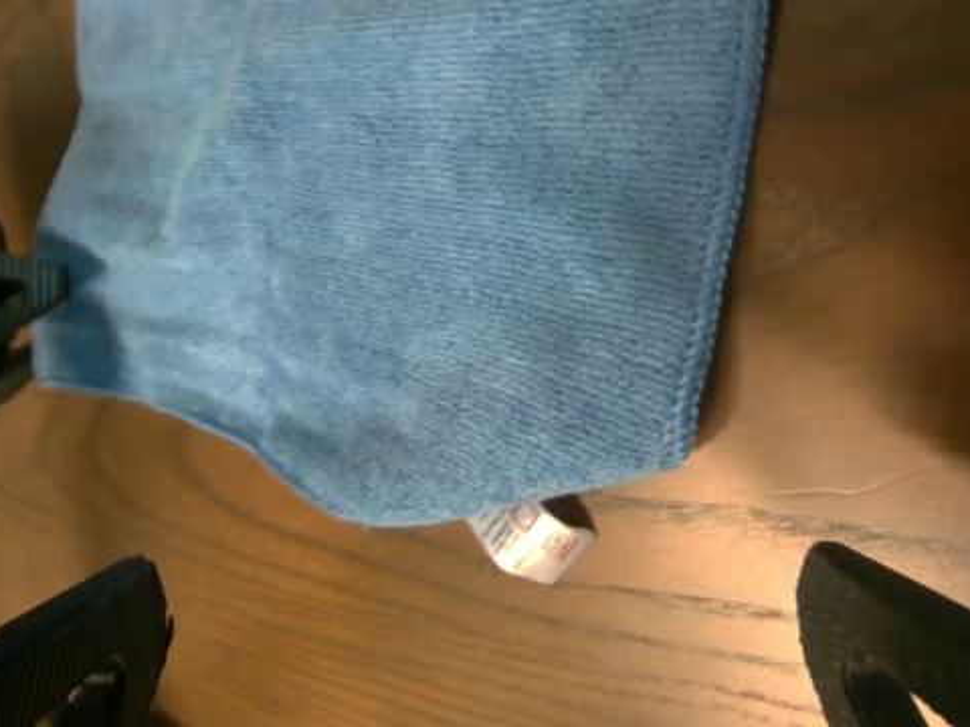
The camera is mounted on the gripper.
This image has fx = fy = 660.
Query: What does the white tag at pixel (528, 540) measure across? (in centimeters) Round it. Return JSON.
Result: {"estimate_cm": 3}
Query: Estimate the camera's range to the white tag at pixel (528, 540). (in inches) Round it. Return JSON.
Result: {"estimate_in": 6}
